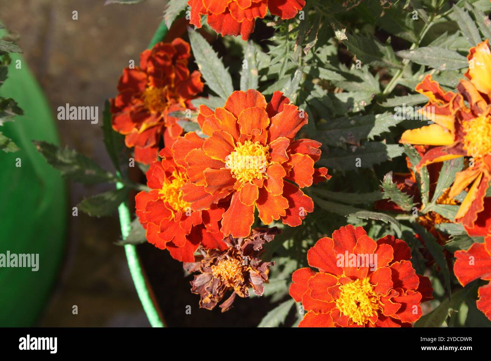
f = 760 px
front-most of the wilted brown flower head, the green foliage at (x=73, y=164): the wilted brown flower head
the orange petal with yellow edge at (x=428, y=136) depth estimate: 10.1 inches
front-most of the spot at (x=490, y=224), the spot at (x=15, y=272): the spot at (x=490, y=224)
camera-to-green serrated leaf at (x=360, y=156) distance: 11.5 inches
